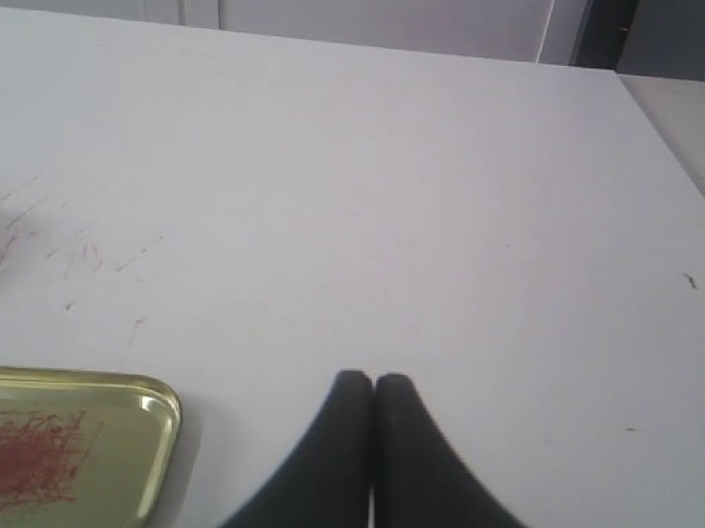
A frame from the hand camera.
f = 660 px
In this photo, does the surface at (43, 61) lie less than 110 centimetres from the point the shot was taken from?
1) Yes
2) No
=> 1) Yes
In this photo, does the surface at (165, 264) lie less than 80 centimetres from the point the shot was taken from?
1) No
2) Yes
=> 2) Yes
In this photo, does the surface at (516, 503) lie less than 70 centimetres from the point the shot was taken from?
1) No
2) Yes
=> 2) Yes
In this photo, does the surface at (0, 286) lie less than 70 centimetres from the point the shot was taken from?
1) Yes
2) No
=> 1) Yes
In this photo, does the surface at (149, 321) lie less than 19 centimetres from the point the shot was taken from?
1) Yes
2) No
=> 2) No
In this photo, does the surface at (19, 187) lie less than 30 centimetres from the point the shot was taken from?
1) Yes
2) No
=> 2) No
